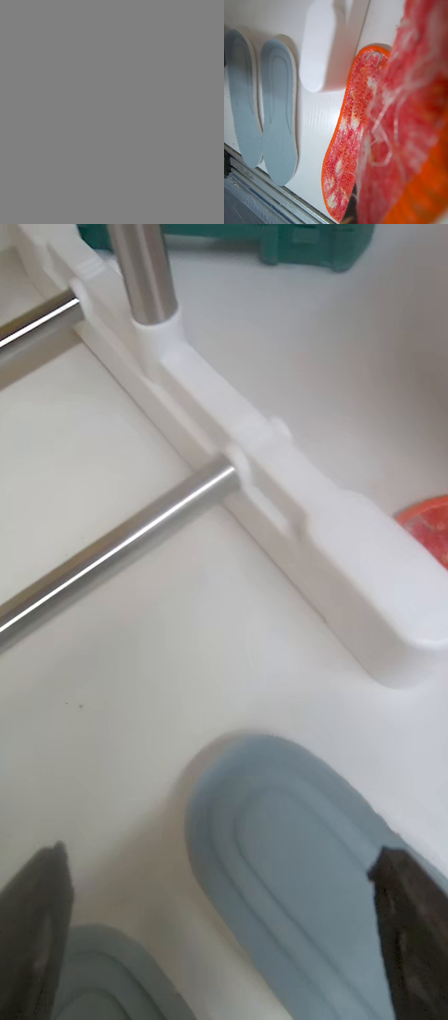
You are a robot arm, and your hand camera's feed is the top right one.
The surface at <271, 42> and the surface at <342, 98> differ in depth, and the closer of them is the surface at <342, 98>.
In the real scene, the surface at <342, 98> and the surface at <296, 176> are separated by 17.4 cm, point to point.
The camera sees the surface at <296, 176> at a depth of 25.5 cm.
The camera sees the surface at <331, 17> at a depth of 10.7 cm.
